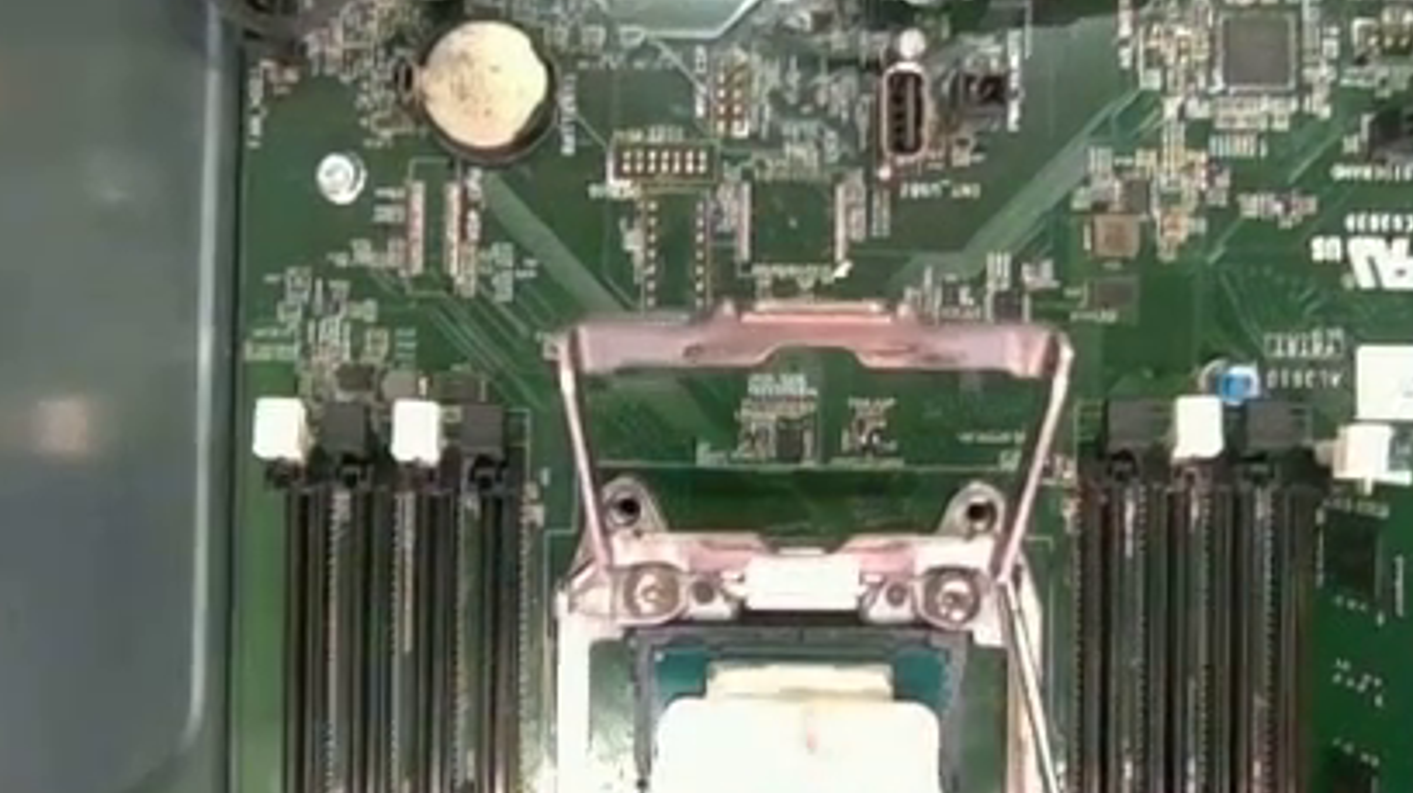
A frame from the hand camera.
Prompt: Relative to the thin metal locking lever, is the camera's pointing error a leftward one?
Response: yes

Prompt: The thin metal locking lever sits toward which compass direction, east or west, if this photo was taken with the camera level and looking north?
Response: east

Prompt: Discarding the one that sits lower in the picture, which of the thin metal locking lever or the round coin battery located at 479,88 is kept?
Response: the round coin battery

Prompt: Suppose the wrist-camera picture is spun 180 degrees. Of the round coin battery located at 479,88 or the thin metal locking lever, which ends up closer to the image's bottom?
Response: the round coin battery

